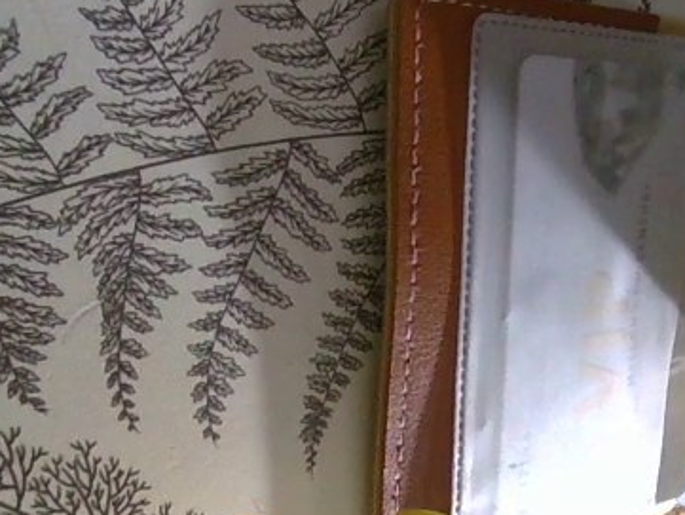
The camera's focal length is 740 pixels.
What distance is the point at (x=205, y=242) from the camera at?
4.1 inches
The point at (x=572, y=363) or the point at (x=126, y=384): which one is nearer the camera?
The point at (x=126, y=384)
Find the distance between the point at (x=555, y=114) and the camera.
4.8 inches
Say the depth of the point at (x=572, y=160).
5.0 inches
